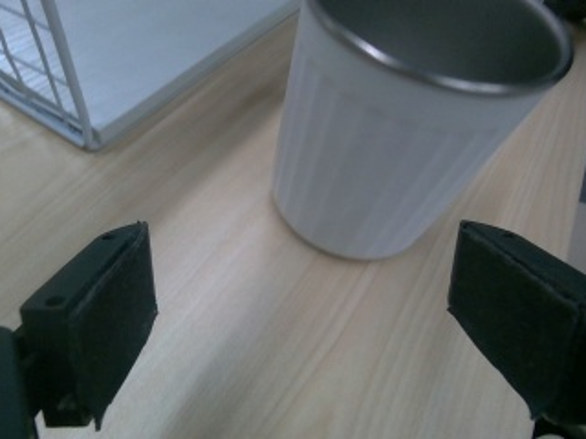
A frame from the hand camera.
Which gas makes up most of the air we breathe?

Nitrogen

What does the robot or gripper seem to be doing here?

It seems to be moving its open jaws toward an object on the table, perhaps to grasp it.

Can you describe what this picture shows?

A pale ribbed cup-like container with a shiny rim stands on a light wood surface, with a white wire rack at the top left and two dark gripper fingers at the sides.

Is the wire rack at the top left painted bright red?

No, the wire rack at the top left is white or pale grey.

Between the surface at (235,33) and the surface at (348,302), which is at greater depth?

the surface at (235,33)

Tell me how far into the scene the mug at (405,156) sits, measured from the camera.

12.8 centimeters

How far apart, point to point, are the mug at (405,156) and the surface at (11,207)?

16.9 centimeters

